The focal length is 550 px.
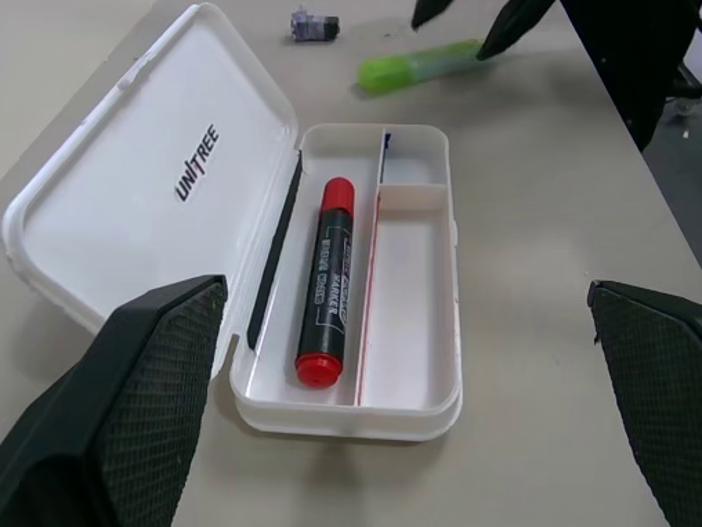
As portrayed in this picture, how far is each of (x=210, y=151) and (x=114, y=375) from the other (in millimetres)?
176

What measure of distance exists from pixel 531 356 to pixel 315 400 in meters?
0.084

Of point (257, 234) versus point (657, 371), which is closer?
point (657, 371)

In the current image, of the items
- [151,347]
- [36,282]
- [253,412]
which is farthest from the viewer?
[253,412]

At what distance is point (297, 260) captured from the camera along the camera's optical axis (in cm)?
24.9

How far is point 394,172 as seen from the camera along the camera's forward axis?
0.292m

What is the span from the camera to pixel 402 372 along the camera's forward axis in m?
0.205

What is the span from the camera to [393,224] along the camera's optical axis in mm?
264

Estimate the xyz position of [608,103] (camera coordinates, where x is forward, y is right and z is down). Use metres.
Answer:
(0.341, 0.165, -0.103)

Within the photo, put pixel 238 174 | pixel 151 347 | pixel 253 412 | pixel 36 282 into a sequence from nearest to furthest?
1. pixel 151 347
2. pixel 36 282
3. pixel 253 412
4. pixel 238 174

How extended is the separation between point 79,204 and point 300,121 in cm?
19.0

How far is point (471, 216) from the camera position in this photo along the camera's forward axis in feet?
0.876

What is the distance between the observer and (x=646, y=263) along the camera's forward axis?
0.243 m

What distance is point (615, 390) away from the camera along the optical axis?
92 mm

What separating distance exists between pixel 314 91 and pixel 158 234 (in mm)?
204

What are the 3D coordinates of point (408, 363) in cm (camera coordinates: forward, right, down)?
(20.8, 2.2, 3.8)

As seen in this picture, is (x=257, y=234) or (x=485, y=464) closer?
(x=485, y=464)

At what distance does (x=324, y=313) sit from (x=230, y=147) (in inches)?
3.47

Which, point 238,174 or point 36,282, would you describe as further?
point 238,174

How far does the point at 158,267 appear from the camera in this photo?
0.607 feet

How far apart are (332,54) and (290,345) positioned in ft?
0.850

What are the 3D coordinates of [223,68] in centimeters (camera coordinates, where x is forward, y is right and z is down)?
(25.7, -6.0, -9.2)

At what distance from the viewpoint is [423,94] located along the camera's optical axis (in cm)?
35.4
